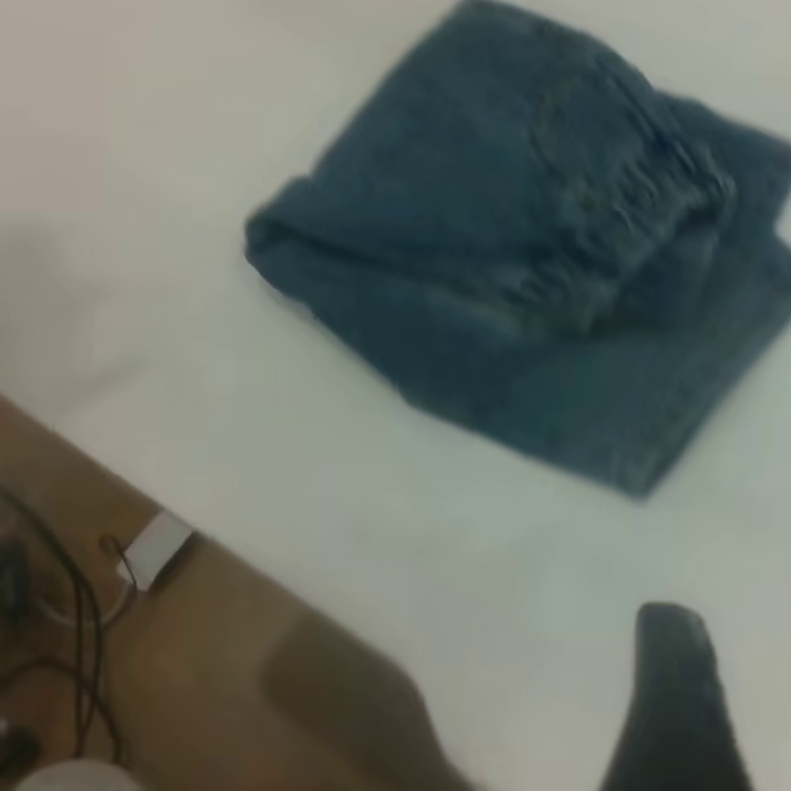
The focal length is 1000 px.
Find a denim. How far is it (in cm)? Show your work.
Pixel: (533, 231)
Edges: (410, 402), (665, 93)
Span in pixels = sqrt((665 - 410)**2 + (402 - 93)**2) = 401 px
Real span ~ 22.4 cm
Depth = focal length * real span / span in pixels = 1000 * 22.4 / 401 = 55.9 cm
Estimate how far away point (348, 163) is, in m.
0.589
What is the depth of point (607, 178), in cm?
55.0
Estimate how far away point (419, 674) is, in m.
0.476
